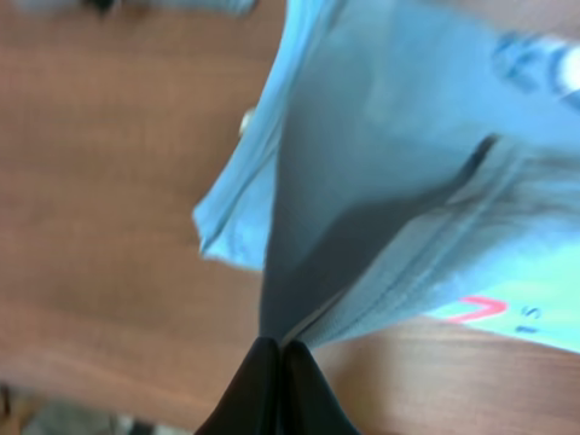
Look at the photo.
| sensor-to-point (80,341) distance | 467mm |
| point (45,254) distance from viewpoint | 430mm |
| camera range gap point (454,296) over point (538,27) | 59mm |
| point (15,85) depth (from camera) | 365mm |
